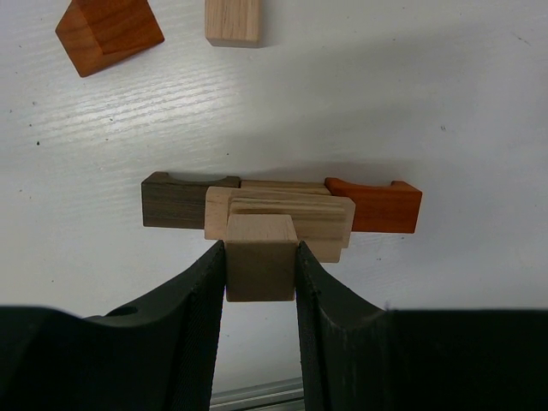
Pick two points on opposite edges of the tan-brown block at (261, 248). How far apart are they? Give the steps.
True span: about 3.8 cm
Edge pixels: (261, 215), (261, 300)
Span in pixels = 300 - 215 = 85 px
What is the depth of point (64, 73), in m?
0.21
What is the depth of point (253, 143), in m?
0.23
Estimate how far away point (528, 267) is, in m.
0.28
